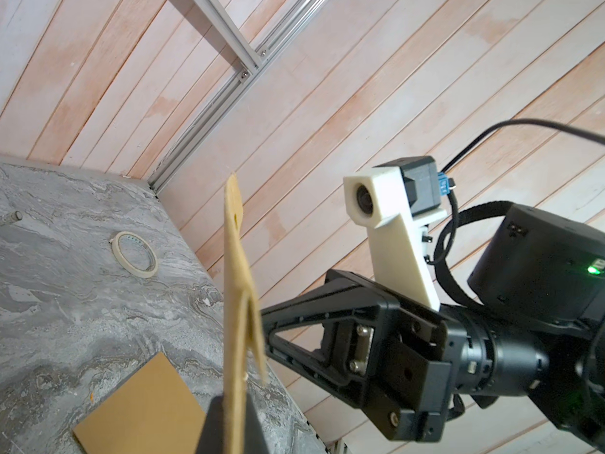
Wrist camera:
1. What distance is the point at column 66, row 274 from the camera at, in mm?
381 mm or so.
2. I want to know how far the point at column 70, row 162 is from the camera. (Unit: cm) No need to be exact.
54 cm or so.
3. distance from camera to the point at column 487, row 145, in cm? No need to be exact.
It's 70 cm away.
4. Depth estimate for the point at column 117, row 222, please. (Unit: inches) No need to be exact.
That's 21 in.
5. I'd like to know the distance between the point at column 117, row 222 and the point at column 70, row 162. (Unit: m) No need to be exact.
Best guess: 0.15 m.
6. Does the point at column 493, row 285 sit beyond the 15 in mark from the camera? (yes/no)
no
